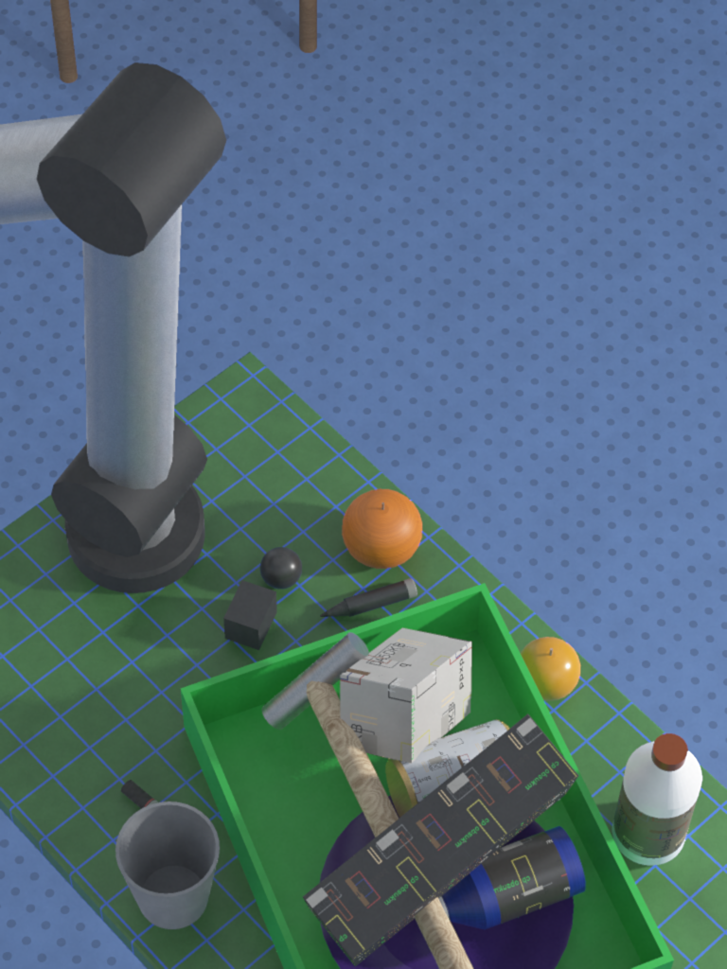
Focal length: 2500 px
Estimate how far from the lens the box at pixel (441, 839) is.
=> 201cm
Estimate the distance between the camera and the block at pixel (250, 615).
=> 234cm
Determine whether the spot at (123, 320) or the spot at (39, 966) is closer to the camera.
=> the spot at (123, 320)
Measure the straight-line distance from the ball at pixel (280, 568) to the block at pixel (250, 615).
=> 6cm
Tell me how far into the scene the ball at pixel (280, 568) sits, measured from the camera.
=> 237cm
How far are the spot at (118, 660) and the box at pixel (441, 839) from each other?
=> 47cm
